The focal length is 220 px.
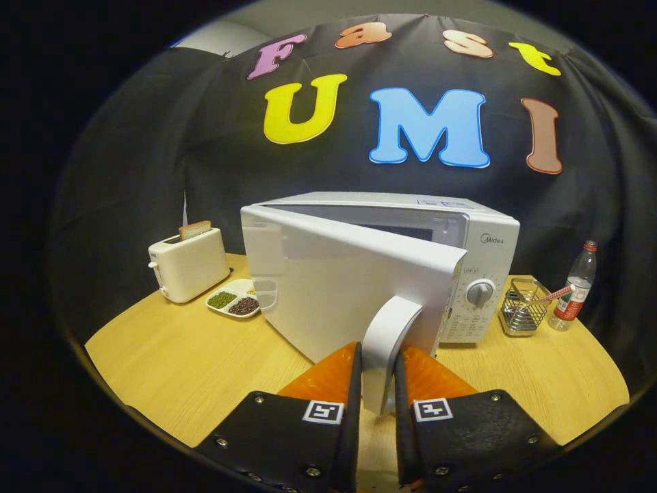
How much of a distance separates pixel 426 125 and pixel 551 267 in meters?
0.634

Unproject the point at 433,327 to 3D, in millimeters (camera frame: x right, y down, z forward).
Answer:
(60, 56, 114)

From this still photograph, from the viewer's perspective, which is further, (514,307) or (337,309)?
(514,307)

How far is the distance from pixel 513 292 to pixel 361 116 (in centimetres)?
66.1

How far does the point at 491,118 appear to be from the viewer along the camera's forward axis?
40.2cm

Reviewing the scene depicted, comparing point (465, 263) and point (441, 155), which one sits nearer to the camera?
point (465, 263)

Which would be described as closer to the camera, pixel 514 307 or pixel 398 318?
pixel 398 318

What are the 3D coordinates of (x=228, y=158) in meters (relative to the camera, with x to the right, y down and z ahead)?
(-0.407, -0.386, 0.751)

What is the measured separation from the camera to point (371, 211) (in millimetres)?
267

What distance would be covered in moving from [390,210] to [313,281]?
13.6 centimetres

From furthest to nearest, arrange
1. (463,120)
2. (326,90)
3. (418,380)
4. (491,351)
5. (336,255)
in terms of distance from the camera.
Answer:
(326,90) > (463,120) > (491,351) > (336,255) > (418,380)

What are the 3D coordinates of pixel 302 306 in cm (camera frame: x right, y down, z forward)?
(-3.1, 7.3, 23.5)

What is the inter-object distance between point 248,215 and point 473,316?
362 mm

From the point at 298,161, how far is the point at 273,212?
509 millimetres

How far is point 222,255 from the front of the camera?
2.054 ft

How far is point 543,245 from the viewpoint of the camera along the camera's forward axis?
1.425ft

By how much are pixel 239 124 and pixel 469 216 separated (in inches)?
34.64

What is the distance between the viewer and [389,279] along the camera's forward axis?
0.131 meters

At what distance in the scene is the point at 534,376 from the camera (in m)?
0.166

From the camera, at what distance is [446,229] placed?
0.239 metres

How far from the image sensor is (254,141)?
70.6 cm

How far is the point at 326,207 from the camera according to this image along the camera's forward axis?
29.0 cm

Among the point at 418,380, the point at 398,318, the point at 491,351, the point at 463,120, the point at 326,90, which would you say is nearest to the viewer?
the point at 418,380
